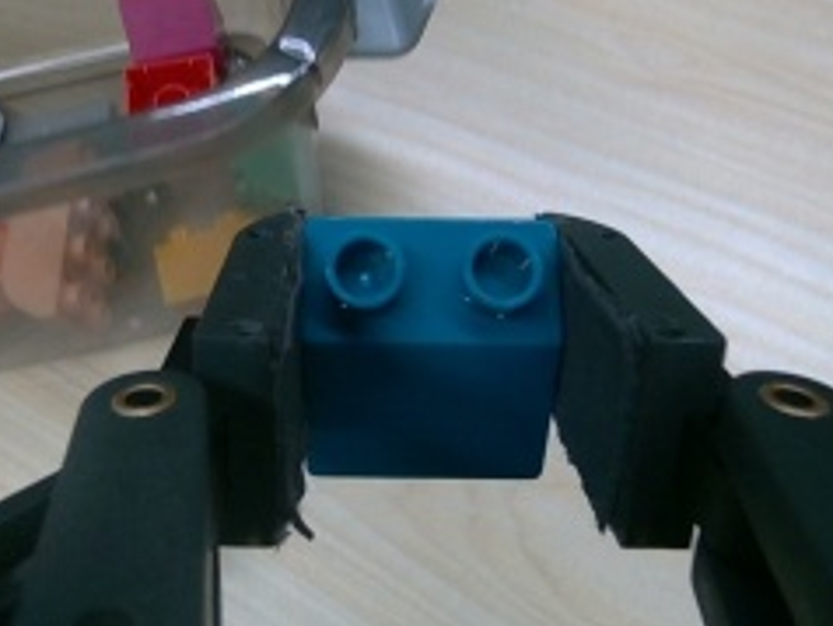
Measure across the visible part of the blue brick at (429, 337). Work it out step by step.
Physical size ≈ 3.2 cm
Edge pixels: (427, 473), (432, 221)
Size in the image = √((432 − 427)² + (473 − 221)²) = 252 px
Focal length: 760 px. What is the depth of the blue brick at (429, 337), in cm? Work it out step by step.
Distance from the camera = focal length × physical size / size in the image = 760 × 3.2 / 252 = 9.7 cm
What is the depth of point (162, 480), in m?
0.059
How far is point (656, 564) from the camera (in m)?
0.210
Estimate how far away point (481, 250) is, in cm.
9.2
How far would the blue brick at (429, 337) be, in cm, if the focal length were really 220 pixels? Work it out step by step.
Distance from the camera = focal length × physical size / size in the image = 220 × 3.2 / 252 = 2.8 cm
